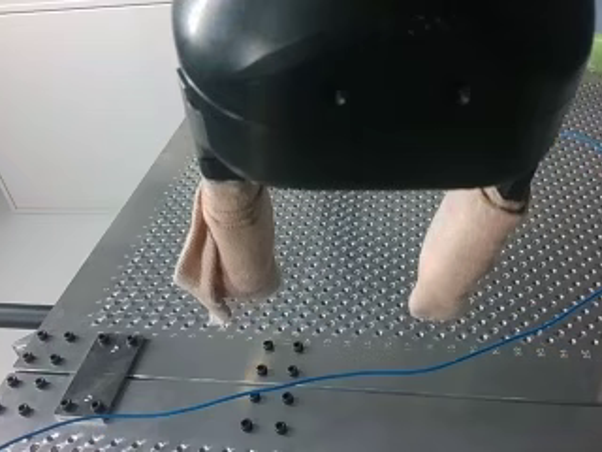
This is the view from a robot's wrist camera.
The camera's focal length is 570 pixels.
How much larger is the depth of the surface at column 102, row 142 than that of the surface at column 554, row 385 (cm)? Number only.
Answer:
136.3
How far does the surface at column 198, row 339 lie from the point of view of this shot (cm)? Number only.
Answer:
58.4
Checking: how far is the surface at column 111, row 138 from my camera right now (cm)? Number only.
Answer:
184.4
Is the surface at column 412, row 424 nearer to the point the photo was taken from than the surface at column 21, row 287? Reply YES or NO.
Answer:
YES
